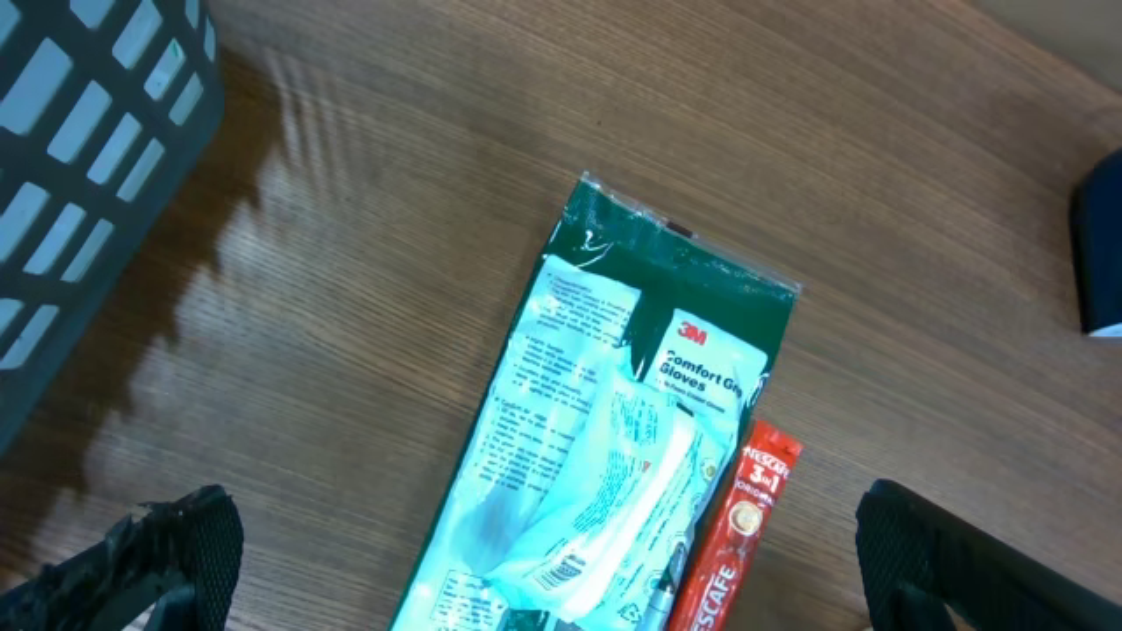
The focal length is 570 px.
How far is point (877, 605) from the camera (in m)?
0.087
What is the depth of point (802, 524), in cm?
31.2
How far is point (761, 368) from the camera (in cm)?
30.6
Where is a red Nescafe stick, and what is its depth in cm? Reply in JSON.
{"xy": [774, 449], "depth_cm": 30.5}
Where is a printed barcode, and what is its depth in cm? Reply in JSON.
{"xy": [570, 568], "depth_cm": 24.0}
